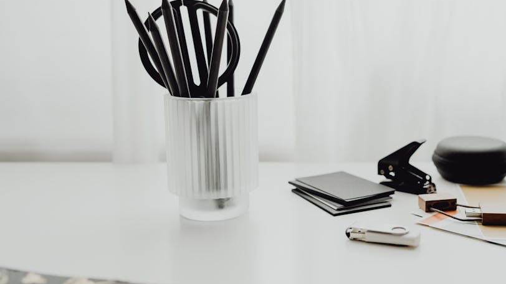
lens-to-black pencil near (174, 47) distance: 71.3 centimeters
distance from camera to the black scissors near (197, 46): 76.0 centimeters
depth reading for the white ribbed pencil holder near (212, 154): 73.3 centimeters
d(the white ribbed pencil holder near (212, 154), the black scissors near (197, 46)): 9.7 centimeters
